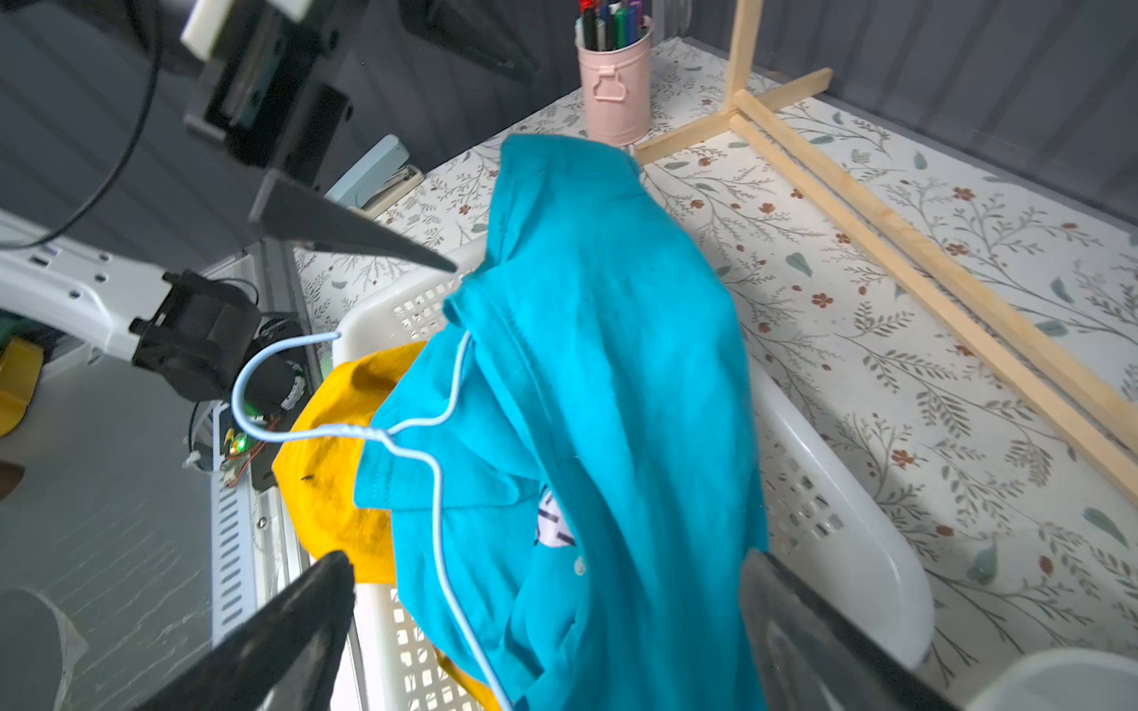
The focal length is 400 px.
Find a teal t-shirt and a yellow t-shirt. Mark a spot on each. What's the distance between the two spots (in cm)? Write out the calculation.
Teal t-shirt: pixel (602, 344), depth ≈ 18.5 cm
Yellow t-shirt: pixel (332, 493), depth ≈ 24.4 cm
Offset in the image plane ≈ 17.9 cm
Depth offset = 24.4 - 18.5 = 5.9 cm
Distance = sqrt(offset in the image plane^2 + depth offset^2) = sqrt(17.9^2 + 5.9^2) = 18.8 cm
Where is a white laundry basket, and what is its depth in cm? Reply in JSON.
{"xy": [831, 480], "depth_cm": 20.7}
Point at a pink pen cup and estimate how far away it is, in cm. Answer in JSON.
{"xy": [614, 93], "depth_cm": 49.6}
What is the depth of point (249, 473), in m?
0.402
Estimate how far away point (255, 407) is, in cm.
40.7
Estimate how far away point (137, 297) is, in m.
0.304
